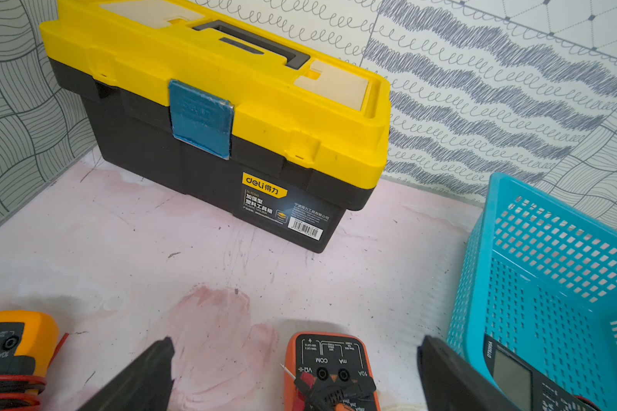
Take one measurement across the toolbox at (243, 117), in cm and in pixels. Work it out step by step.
Actual span ≈ 34.4 cm
Edge pixels: (40, 29), (379, 177)
Apparent span = √((379 - 40)² + (177 - 29)²) = 370 px
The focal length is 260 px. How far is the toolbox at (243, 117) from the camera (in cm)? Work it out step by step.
Distance from the camera = focal length × actual span / apparent span = 260 × 34.4 / 370 = 24.2 cm
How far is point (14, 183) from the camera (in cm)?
33.2
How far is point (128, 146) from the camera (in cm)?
32.3
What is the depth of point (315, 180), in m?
0.253
